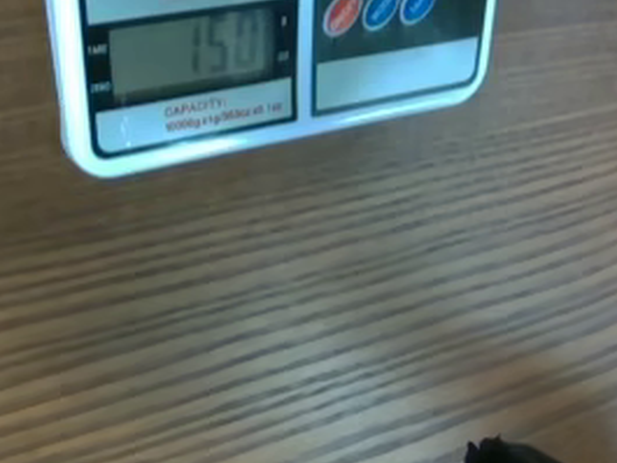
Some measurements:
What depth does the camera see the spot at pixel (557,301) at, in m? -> 0.359 m
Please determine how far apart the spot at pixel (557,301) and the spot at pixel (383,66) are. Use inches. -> 6.2 in
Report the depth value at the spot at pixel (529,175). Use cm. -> 32.7 cm
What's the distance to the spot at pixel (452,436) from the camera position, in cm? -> 34.6 cm
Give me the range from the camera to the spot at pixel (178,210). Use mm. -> 242 mm
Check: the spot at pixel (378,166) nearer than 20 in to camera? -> Yes
